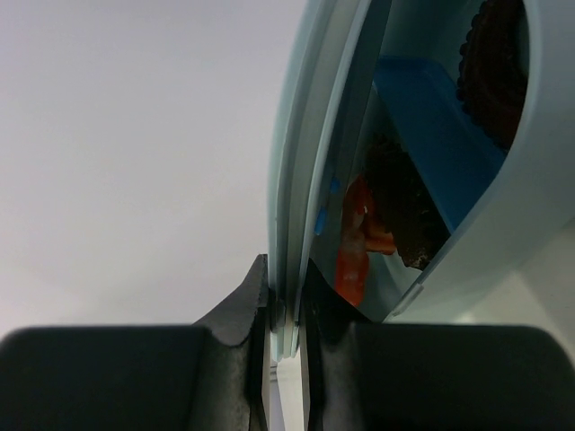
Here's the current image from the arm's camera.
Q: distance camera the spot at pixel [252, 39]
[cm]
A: Close to 32.3cm.
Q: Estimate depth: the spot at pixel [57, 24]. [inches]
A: Close to 11.4in.
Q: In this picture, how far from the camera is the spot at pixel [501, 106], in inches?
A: Maybe 4.2in.
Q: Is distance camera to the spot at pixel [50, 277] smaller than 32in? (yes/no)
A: Yes.
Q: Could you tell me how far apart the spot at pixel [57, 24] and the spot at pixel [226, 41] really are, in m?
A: I get 0.139m.
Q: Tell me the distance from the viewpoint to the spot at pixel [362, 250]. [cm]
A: 17.0cm or so.
